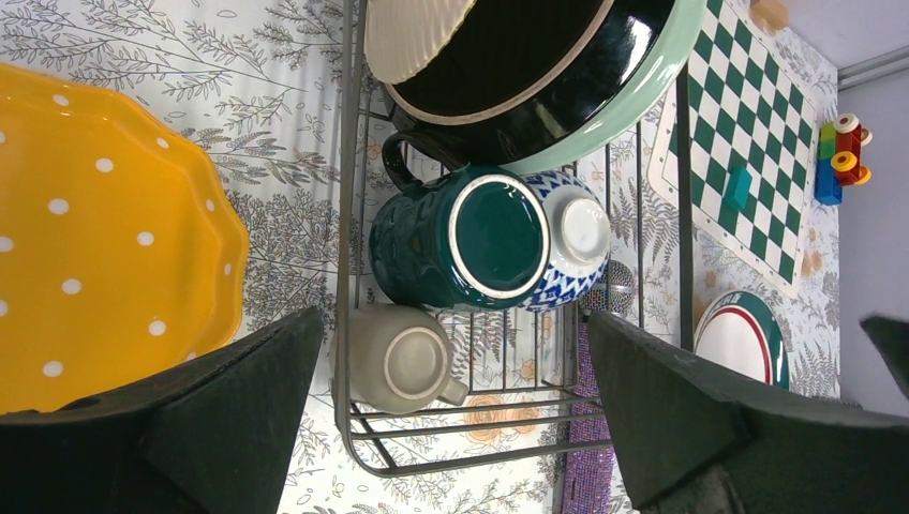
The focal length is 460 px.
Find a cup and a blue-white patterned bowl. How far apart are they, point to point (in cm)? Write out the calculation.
Cup: pixel (399, 345), depth ≈ 25.3 cm
Blue-white patterned bowl: pixel (576, 213), depth ≈ 32.8 cm
Difference across the image ≈ 14.1 cm
Depth difference = 32.8 − 25.3 = 7.5 cm
Distance = √(difference across the image² + depth difference²) = √(14.1² + 7.5²) = 16.0 cm
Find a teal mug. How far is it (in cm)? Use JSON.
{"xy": [459, 232], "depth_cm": 24.1}
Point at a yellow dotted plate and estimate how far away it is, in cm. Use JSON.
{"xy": [124, 240], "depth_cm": 25.1}
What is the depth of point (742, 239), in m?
0.58
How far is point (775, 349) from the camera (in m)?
0.57
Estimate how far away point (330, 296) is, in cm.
31.5
